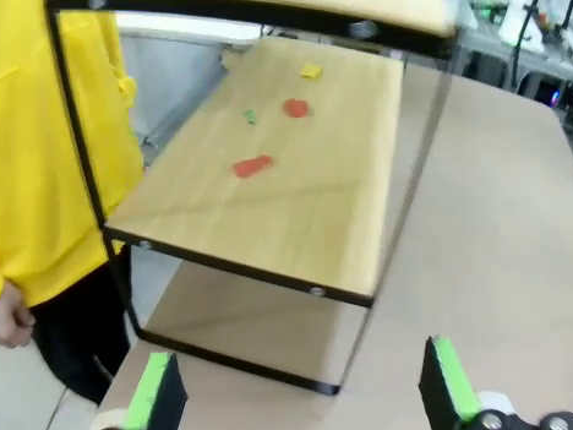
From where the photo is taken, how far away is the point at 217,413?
37.0 cm

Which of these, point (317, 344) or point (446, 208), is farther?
point (446, 208)

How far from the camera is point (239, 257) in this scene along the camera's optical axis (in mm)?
301

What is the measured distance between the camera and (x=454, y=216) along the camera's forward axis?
0.589m

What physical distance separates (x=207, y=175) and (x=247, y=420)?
0.723 feet

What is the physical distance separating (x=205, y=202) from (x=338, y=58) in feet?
1.036

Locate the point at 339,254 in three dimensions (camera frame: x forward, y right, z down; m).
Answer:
(0.309, 0.038, 0.027)

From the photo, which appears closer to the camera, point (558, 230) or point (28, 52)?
point (28, 52)

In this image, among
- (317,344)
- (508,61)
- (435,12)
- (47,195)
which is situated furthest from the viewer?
(508,61)

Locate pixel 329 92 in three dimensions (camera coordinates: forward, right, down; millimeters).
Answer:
(480, 49, -137)

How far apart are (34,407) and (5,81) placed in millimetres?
1108

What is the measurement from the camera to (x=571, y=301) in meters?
0.491

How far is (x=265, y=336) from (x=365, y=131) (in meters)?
0.228

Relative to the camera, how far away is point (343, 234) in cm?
32.3

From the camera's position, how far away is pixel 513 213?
1.985 feet

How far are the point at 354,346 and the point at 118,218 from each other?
0.261 metres

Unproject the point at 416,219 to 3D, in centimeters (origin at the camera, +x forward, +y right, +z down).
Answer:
(57.7, 17.6, 0.5)

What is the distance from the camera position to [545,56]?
1.577 meters

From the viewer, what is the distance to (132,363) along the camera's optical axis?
39.7cm

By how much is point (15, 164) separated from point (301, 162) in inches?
13.04

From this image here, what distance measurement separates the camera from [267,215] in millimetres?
333

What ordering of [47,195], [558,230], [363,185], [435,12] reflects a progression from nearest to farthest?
[435,12] < [363,185] < [47,195] < [558,230]

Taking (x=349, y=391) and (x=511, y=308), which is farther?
(x=511, y=308)
